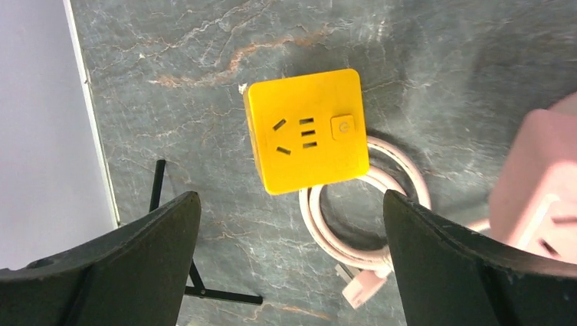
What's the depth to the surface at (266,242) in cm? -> 32.7
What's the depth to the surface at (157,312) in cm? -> 10.3
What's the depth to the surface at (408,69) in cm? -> 20.1
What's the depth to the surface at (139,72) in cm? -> 30.3
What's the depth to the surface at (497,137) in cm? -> 19.5
